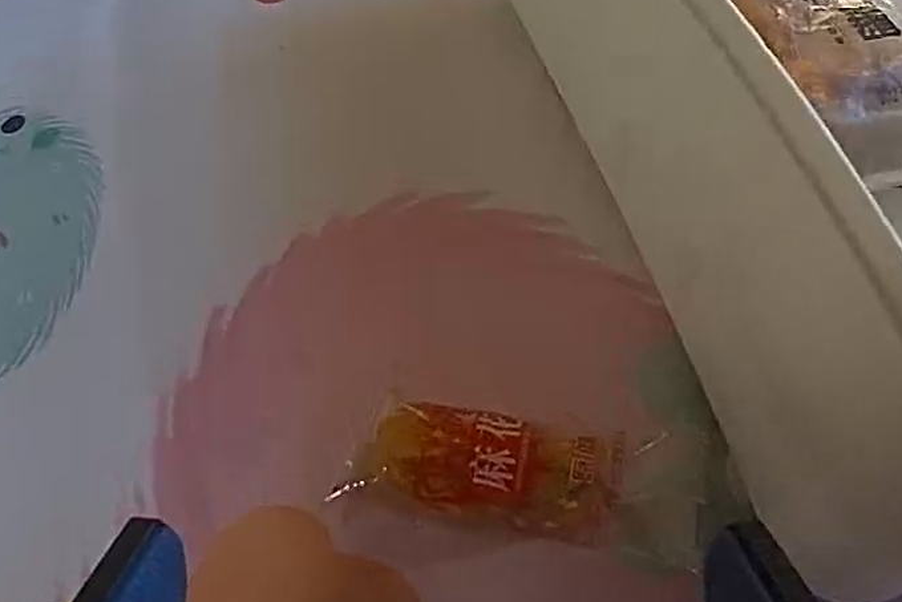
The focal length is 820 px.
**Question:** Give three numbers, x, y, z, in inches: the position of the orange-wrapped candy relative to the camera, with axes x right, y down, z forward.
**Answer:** (0.3, 1.1, 6.2)

